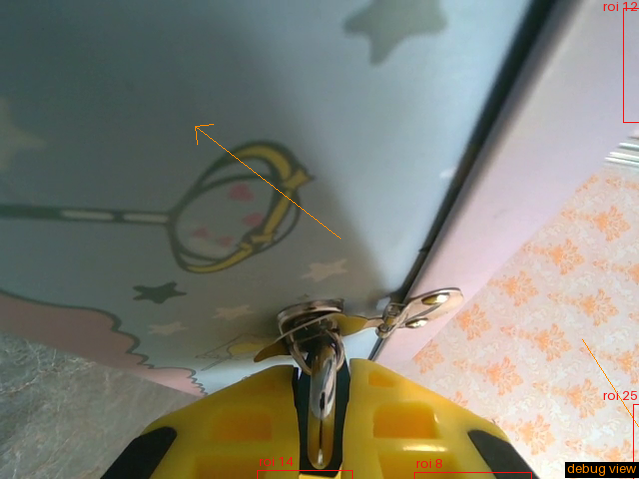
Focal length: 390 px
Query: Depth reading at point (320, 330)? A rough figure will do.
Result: 74 millimeters
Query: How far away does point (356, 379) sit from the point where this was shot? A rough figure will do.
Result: 81 millimeters
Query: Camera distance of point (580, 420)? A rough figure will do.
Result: 597 millimeters
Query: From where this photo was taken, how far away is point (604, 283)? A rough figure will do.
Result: 631 millimeters
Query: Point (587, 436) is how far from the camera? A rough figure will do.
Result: 592 millimeters
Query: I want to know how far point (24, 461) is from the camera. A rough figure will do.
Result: 142 millimeters
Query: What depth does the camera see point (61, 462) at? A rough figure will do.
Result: 162 millimeters
